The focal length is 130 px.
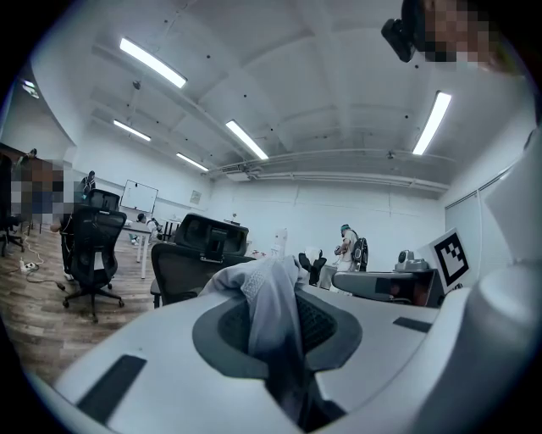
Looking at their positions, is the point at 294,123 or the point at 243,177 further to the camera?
the point at 243,177

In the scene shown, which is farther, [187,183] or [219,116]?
[187,183]

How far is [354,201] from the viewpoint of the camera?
9.639ft

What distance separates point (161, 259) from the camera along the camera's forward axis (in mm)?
426

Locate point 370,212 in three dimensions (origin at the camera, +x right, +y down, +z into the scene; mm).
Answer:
(2434, -138, 2719)

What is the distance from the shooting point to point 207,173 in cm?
481.1

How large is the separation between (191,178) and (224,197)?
161.9 cm

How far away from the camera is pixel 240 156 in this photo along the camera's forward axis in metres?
4.02

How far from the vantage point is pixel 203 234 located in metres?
0.51

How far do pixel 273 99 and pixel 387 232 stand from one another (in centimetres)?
391.7

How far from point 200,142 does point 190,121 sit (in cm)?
90.9

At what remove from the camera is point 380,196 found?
2.65 meters

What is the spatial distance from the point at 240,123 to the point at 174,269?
351.5 cm

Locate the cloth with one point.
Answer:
(268, 296)

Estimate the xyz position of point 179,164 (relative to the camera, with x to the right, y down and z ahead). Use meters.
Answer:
(-3.512, -2.036, 3.995)

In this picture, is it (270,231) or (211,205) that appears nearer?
(270,231)

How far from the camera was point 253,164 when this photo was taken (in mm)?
3741

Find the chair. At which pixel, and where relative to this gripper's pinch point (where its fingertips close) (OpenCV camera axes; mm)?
(200,254), offset (-305, 99, 367)

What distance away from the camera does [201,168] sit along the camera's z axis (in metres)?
4.08
